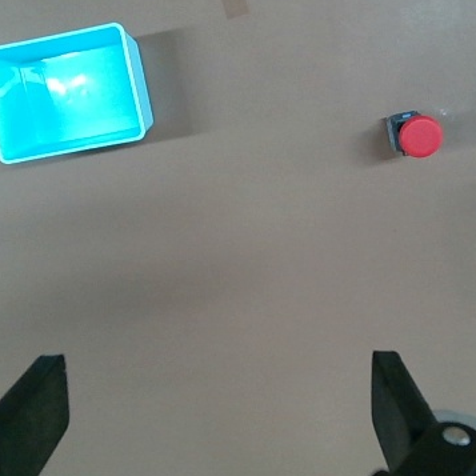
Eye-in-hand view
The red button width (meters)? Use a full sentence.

Side to side, the width of the red button is about 0.039 m.

